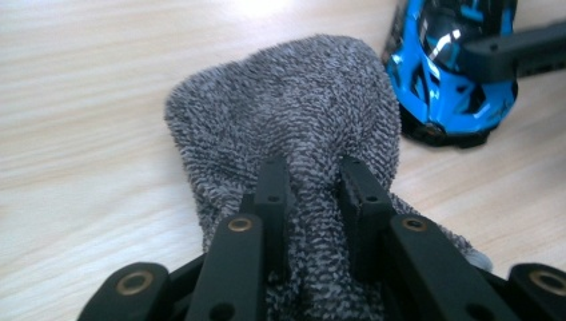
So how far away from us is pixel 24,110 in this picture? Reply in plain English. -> Roughly 138 millimetres.
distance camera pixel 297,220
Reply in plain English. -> It's roughly 82 millimetres from the lens.
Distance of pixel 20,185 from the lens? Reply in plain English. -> I'd say 125 millimetres.
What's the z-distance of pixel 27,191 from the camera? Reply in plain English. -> About 124 millimetres.
